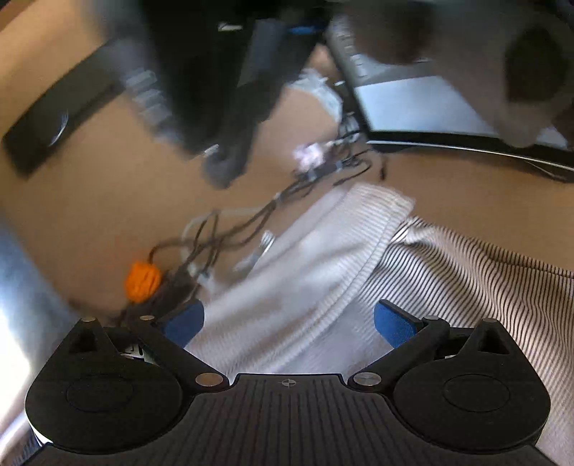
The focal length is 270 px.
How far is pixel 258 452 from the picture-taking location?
0.038 metres

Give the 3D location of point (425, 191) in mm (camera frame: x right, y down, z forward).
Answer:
(173, -57, 306)

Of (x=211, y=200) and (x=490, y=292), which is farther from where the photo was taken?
(x=211, y=200)

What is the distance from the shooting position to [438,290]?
0.187m

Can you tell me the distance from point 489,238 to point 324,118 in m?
0.364

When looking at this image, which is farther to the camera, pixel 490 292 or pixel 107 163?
pixel 107 163

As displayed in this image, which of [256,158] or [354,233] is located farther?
[256,158]

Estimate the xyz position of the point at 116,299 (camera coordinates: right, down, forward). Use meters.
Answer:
(-0.283, 0.104, 0.369)

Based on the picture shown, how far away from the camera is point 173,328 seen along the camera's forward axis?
0.102 metres

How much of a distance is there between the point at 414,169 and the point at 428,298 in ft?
0.764

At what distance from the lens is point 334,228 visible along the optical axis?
285mm

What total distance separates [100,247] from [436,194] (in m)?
0.476

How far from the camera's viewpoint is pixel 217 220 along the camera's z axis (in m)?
0.387

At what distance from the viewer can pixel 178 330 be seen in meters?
0.106

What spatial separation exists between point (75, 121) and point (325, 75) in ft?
1.392

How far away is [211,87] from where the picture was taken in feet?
0.214

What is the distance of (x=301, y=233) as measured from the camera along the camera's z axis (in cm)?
30.5
